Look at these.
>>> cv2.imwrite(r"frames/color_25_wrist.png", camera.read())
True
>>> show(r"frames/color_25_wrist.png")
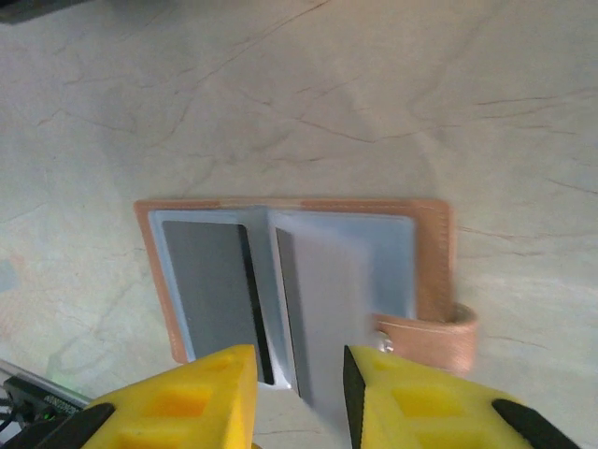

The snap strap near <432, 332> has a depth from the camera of 13.8cm.
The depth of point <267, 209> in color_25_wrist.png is 16.1cm.
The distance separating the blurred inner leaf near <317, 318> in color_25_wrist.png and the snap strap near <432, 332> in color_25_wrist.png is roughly 4.7cm.
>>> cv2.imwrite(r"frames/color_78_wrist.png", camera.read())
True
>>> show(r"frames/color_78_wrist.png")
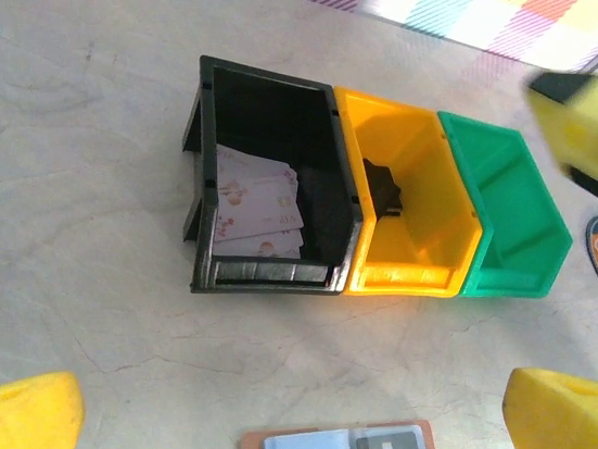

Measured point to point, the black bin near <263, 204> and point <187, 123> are 9.9cm apart.
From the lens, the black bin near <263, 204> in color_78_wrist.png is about 37.7cm away.
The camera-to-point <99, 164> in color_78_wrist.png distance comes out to 34.2cm.
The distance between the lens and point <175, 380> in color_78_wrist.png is 28.6cm.
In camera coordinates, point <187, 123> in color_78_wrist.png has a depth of 38.2cm.
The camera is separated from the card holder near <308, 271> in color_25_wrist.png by 15.5cm.
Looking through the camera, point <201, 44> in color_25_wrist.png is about 15.4cm away.
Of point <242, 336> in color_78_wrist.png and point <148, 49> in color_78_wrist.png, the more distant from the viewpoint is point <148, 49> in color_78_wrist.png.
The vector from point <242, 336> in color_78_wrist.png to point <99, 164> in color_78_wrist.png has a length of 18.0cm.
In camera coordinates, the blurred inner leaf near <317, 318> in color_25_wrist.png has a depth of 15.9cm.
